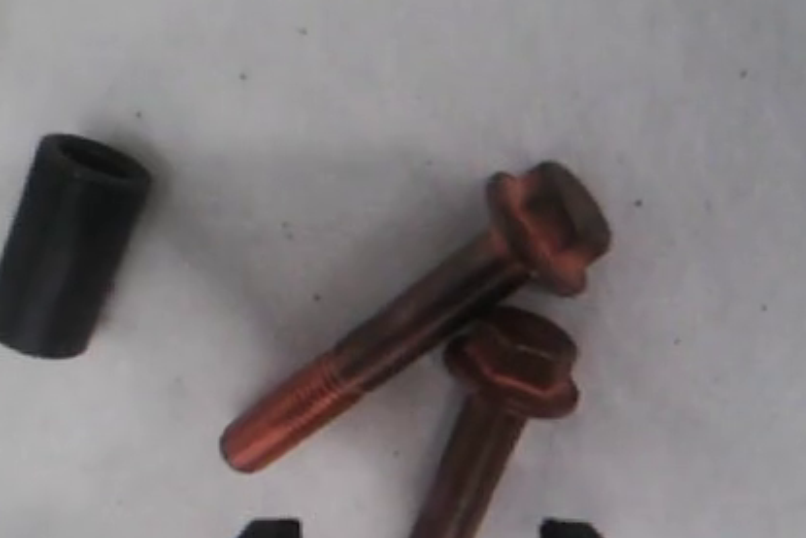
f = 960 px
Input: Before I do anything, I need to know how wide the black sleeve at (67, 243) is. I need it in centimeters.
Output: The width across the black sleeve at (67, 243) works out to 1.7 cm.
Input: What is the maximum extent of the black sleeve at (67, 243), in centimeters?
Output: Along its longest axis, the black sleeve at (67, 243) measures 3.6 cm.
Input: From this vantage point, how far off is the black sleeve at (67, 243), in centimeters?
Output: The black sleeve at (67, 243) lies at roughly 15.0 cm from the camera.
